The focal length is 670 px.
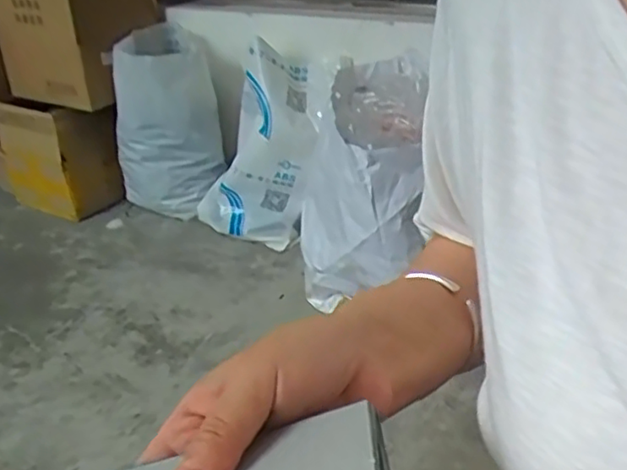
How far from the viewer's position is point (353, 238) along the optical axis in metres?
1.330

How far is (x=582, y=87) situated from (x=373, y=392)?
0.155 metres

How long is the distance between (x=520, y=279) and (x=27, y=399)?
137.1 centimetres

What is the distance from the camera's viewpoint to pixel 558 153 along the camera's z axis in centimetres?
22.3

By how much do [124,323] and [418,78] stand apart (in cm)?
86.7

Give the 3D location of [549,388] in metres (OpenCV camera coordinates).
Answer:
(0.079, 0.051, 0.225)

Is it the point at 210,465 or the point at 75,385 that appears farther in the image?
the point at 75,385

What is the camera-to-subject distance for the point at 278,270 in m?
1.706

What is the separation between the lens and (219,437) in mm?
249

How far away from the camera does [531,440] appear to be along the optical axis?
22.9 centimetres

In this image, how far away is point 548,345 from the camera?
227 mm

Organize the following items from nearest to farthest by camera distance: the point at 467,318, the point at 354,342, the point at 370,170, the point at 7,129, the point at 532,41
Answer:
the point at 532,41 < the point at 354,342 < the point at 467,318 < the point at 370,170 < the point at 7,129

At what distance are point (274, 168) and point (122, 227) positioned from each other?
0.444m

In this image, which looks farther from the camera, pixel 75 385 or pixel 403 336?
pixel 75 385

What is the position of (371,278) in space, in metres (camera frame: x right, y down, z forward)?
(0.118, 0.089, 1.363)

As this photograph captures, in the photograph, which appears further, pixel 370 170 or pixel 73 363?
pixel 73 363

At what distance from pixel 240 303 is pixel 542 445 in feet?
4.700

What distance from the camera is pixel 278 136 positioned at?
172.4 centimetres

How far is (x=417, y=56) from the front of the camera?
60.04 inches

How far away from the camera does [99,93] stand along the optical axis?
1.691m

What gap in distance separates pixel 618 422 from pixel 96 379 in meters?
1.351

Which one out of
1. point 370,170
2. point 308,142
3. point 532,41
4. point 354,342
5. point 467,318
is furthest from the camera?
point 308,142

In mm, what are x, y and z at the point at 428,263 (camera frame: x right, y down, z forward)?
(70, 17, 404)
